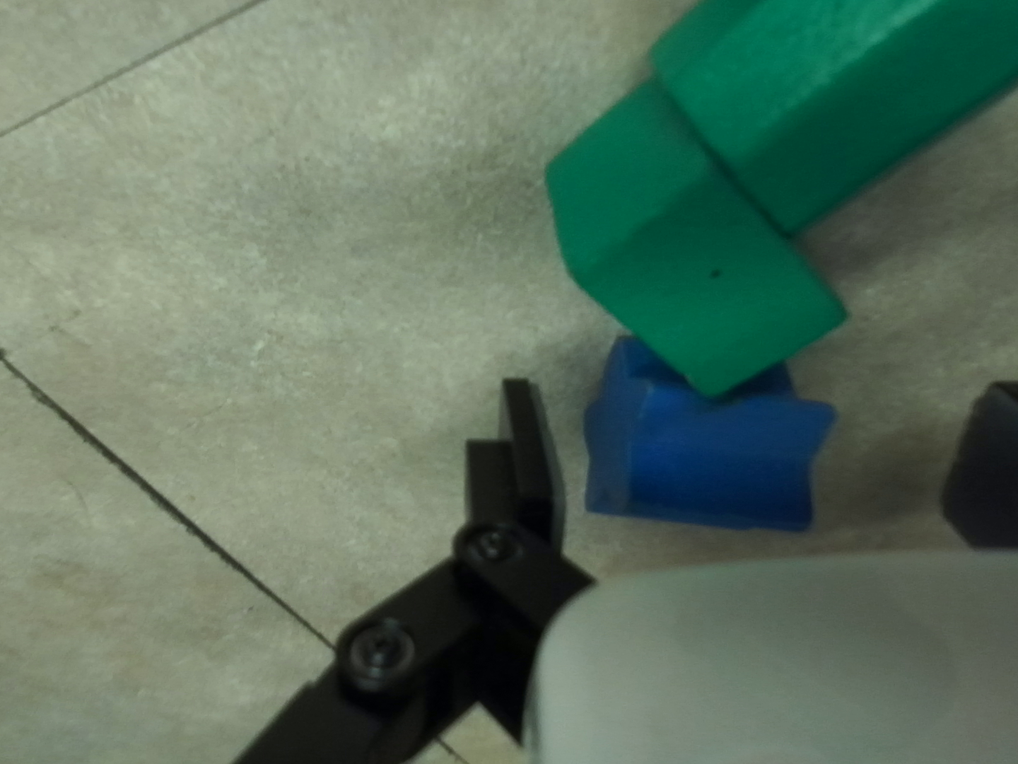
<question>Tapping the green block at x=679, y=255 on its left edge sends it which way, away from the centre or toward the centre of the image? Return JSON.</question>
<answer>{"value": "away from the centre"}</answer>
<question>Should a rope on the blue block at x=703, y=460 be pulled rightwards to centre it in the frame? Return JSON.</question>
<answer>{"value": "no"}</answer>
<question>Treating the image as a 2D array with row 0 at the bottom, is the blue block at x=703, y=460 in a lower-numbered row than the green block at x=679, y=255? Return JSON.</question>
<answer>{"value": "yes"}</answer>
